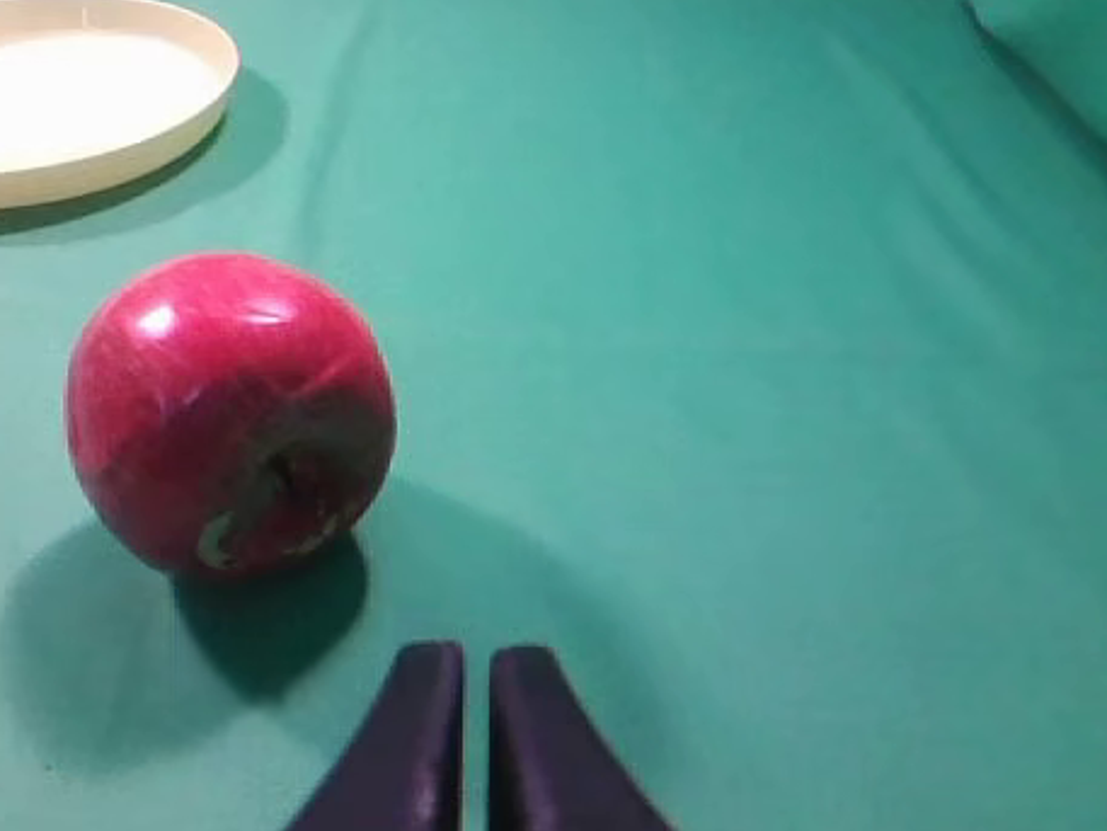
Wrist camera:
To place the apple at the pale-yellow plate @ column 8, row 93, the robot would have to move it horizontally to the left in the image.
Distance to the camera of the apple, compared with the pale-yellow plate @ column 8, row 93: closer.
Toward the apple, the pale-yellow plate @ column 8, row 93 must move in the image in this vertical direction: down.
